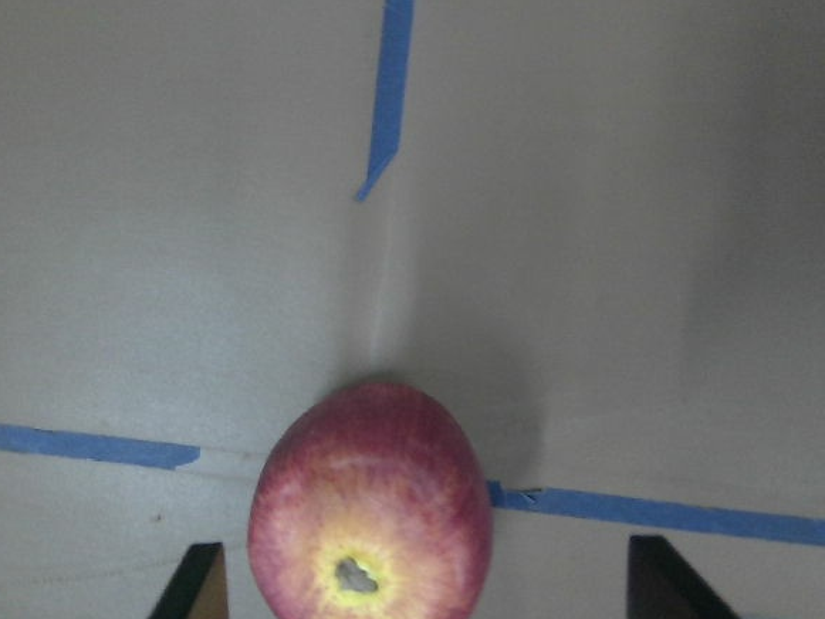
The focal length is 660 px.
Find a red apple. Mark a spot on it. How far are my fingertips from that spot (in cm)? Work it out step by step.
Where the fingertips would meet: pixel (422, 552), depth ≈ 16.0 cm
Red apple: pixel (372, 531), depth ≈ 17.6 cm
Ahead = object depth - fingertip depth = 17.6 - 16.0 = 1.6 cm
Right of the fingertips ≈ -1.2 cm
Down from the fingertips ≈ 0.0 cm
Distance = sqrt(ahead^2 + right^2 + down^2) = sqrt(1.6^2 + (-1.2)^2 + 0.0^2) = 2.0 cm
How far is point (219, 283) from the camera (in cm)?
23.4
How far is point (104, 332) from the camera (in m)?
0.239
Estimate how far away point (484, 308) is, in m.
0.229
